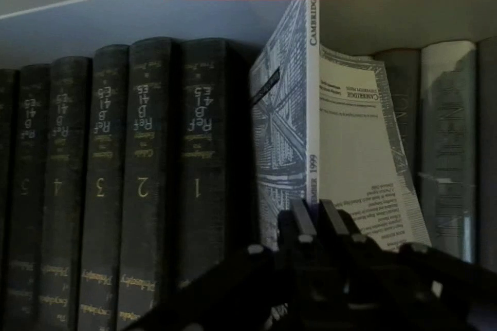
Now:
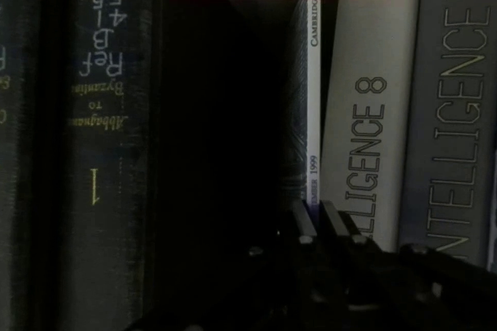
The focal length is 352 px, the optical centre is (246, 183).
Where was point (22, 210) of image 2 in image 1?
[161, 200]
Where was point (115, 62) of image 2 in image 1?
[207, 123]
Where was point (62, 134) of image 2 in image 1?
[178, 161]
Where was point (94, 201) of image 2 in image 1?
[197, 195]
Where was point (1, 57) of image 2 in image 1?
[149, 122]
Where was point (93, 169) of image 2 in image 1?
[196, 179]
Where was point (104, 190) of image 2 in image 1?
[202, 189]
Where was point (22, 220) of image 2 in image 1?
[161, 206]
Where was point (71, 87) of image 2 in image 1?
[183, 136]
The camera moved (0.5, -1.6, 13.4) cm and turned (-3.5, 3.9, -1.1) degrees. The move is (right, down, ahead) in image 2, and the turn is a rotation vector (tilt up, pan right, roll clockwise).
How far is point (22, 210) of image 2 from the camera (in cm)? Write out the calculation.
Same point in image 1: (161, 200)
Lens distortion: small
With the camera's turn undone = (161, 200) rotated by (3.5, -3.9, 1.1) degrees = (135, 177)
Shift in x = 135 − 22 = 113 px
Pixels from centre = 135 − 246 = -111 px
Depth = (focal length × move right − pixels from centre × move ahead) / shift = (352 × 0.5 − (-111) × 13.4) / 113 = (176 − (-1487.4)) / 113 = 1663.4 / 113 = 14.7 cm
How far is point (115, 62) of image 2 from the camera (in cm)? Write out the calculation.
Same point in image 1: (207, 123)
Lens distortion: small
With the camera's turn undone = (207, 123) rotated by (3.5, -3.9, 1.1) degrees = (183, 99)
Shift in x = 183 − 115 = 68 px
Pixels from centre = 183 − 246 = -63 px
Depth = (focal length × move right − pixels from centre × move ahead) / shift = (352 × 0.5 − (-63) × 13.4) / 68 = (176 − (-844.2)) / 68 = 1020.2 / 68 = 15.0 cm
